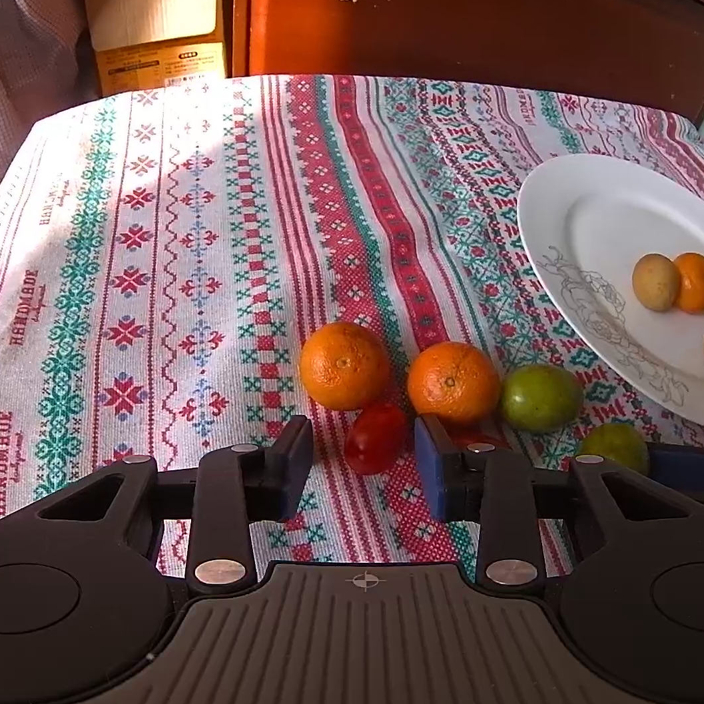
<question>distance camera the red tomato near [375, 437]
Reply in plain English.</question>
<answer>Measured from the camera, the red tomato near [375, 437] is 0.161m away.</answer>
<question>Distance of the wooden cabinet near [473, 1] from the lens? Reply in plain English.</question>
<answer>By my estimate, the wooden cabinet near [473, 1] is 0.296m from the camera.</answer>
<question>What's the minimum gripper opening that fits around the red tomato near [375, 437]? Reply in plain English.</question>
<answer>A gripper closing on the red tomato near [375, 437] needs an opening of about 0.027m.</answer>
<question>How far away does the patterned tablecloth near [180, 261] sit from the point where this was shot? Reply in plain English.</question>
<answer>Measured from the camera, the patterned tablecloth near [180, 261] is 0.213m away.</answer>
